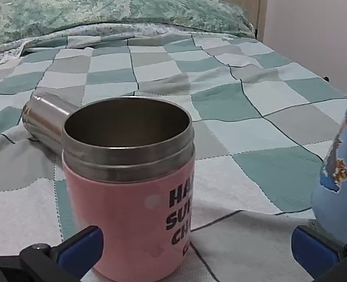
Depth-wise, pixel (260,6) or the pink cup at (130,188): which comes first?
Answer:
The pink cup at (130,188).
How far is the checked bedspread at (239,81) from where the picture was taken?
Answer:
536 mm.
Where along the depth axis is pixel (305,279), counting from the camera?
Answer:
185 mm.
Find the depth of the plain steel cup at (49,120).
Answer:
326 mm.
